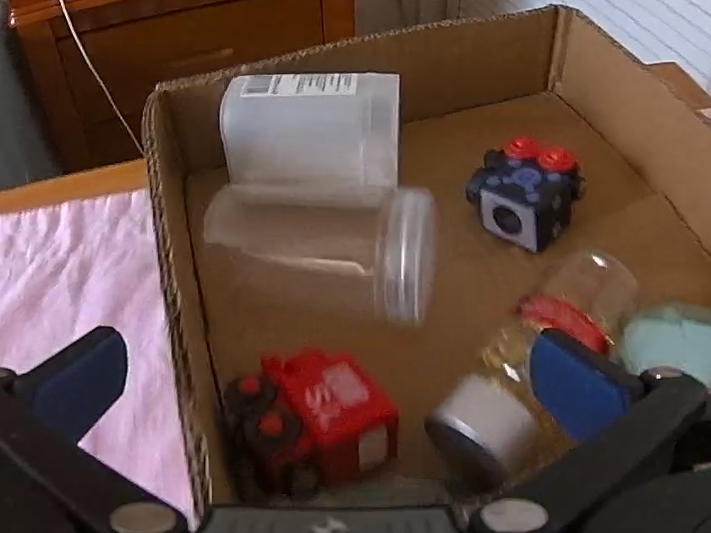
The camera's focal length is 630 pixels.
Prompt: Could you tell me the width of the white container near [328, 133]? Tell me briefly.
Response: The physical width of the white container near [328, 133] comes out to 2.1 in.

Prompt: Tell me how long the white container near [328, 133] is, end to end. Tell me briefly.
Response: The actual length of the white container near [328, 133] is close to 3.2 in.

